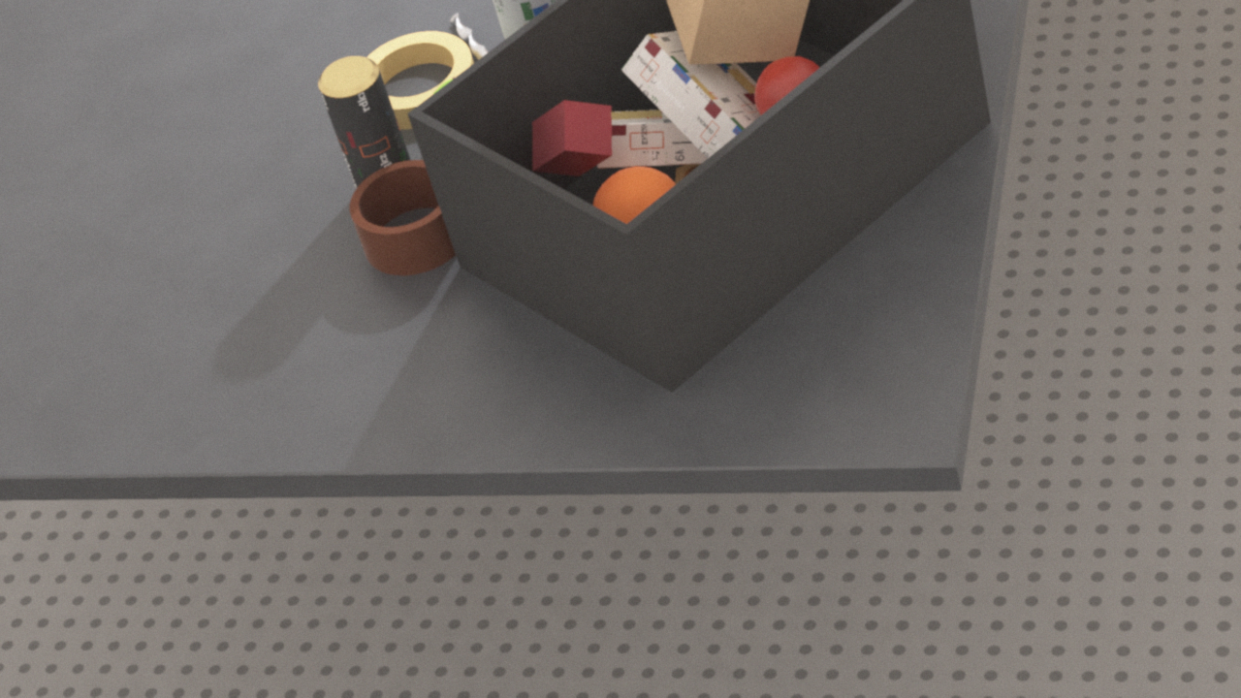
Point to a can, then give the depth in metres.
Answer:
(362, 116), 2.496 metres

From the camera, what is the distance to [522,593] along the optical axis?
3.135m

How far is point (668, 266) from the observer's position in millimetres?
2266

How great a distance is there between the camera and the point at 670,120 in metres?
2.443

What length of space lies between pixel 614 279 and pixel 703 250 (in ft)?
0.238

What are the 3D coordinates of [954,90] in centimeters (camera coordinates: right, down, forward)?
(27.3, -21.1, 242.8)

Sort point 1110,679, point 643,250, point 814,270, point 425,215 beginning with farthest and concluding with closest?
point 1110,679
point 425,215
point 814,270
point 643,250

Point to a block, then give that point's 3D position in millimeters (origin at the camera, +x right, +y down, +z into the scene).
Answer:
[572, 138], at (-39, -170, 2392)

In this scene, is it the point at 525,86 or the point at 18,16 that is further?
the point at 18,16

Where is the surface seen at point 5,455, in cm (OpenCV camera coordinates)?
(-50.7, 8.8, 244.9)

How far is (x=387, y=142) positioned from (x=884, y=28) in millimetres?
455

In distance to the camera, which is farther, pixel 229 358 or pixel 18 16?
pixel 18 16

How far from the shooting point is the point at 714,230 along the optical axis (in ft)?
7.503

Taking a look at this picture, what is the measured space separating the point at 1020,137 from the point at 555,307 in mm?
1221

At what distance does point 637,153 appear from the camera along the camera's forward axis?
2446 mm

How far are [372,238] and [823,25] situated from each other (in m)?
0.434

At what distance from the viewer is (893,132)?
7.854 ft

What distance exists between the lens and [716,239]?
2294mm

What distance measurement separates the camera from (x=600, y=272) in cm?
229.4
